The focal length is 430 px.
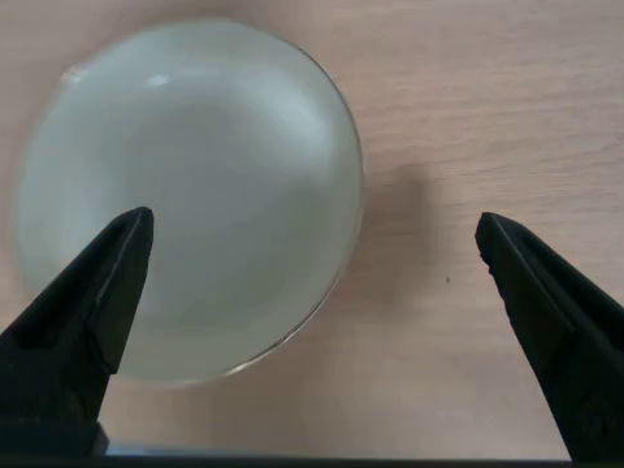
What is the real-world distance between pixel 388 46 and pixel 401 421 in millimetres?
154

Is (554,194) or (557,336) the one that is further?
(554,194)

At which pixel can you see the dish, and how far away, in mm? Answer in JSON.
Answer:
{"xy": [191, 195], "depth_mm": 186}

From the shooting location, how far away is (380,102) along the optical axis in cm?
18.1

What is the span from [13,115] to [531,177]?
0.818 ft

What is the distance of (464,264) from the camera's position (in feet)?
0.555

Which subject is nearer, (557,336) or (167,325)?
(557,336)

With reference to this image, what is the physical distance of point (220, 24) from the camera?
0.173 metres

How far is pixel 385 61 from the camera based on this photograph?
0.601 feet

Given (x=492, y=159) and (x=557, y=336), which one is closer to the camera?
(x=557, y=336)

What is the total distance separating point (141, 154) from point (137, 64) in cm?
3.9

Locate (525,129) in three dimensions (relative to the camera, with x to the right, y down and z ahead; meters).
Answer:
(0.084, -0.041, 0.172)

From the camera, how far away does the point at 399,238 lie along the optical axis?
0.570 ft

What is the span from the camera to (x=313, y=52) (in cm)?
18.9

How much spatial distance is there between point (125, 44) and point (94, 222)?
3.14 inches

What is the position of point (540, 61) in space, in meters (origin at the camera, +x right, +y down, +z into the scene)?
(0.090, -0.069, 0.174)

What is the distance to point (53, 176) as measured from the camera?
0.183 meters

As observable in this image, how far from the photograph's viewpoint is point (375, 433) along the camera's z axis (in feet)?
0.548
